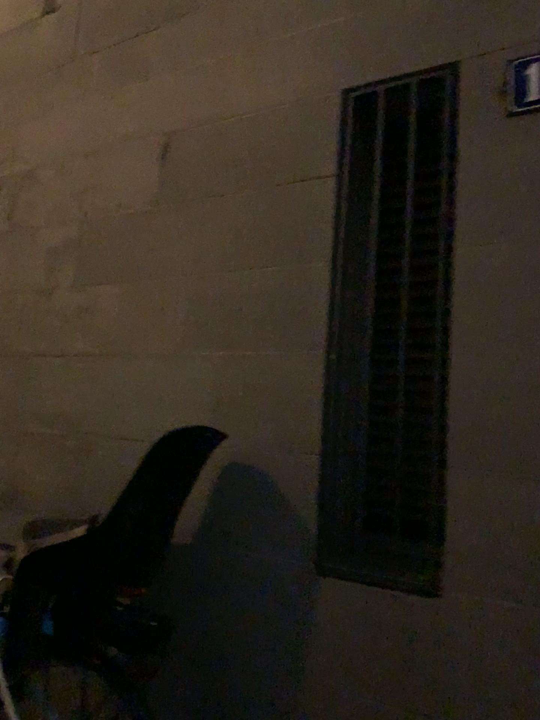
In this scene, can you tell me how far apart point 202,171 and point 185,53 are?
0.49 m

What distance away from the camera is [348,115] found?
1850 mm

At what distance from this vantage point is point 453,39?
1677 mm

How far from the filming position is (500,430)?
1.45 meters

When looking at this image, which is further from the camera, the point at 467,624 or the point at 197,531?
the point at 197,531

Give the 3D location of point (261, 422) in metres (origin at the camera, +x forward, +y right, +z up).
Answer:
(1.81, -0.02, -0.21)

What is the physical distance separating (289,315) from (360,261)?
32 cm

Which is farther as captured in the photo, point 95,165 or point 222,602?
point 95,165

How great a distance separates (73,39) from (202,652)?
8.03 ft

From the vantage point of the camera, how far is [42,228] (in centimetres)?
250

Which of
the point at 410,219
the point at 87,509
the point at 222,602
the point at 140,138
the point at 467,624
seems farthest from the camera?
the point at 140,138

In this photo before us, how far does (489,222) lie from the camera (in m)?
1.55

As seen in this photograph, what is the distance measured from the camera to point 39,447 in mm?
2293

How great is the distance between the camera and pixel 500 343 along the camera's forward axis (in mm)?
1482

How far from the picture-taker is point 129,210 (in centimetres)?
224

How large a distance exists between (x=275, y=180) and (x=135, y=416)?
0.93 metres

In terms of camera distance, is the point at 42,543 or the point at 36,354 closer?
the point at 42,543

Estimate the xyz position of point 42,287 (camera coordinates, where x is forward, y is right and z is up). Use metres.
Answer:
(2.44, -0.92, 0.26)

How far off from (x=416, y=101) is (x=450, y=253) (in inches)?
24.7

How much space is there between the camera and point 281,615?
5.50 feet

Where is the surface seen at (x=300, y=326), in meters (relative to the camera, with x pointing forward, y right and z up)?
(1.79, 0.10, 0.08)

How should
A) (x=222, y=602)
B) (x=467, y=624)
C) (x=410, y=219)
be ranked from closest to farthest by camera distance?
(x=467, y=624) < (x=222, y=602) < (x=410, y=219)

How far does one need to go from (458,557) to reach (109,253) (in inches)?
62.5
